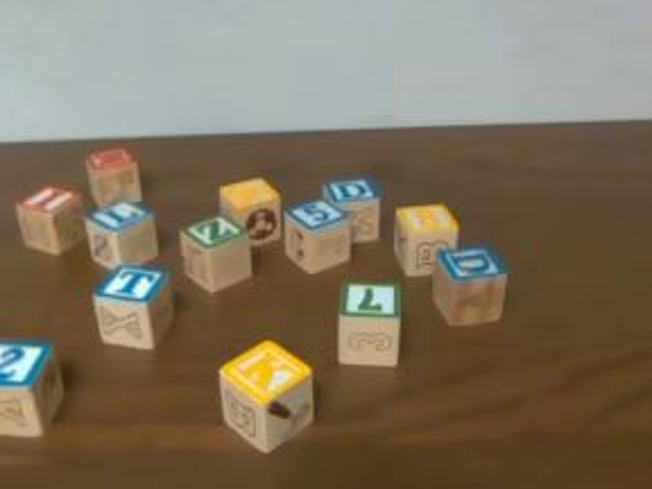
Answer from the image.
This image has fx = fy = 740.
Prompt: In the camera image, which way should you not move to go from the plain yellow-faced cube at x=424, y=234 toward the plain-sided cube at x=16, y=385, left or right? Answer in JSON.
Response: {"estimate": "right"}

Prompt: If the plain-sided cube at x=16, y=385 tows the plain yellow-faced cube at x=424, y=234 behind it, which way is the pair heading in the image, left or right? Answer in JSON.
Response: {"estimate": "left"}

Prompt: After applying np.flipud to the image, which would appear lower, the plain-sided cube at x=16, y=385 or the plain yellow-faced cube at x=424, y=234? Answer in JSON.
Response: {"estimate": "the plain yellow-faced cube"}

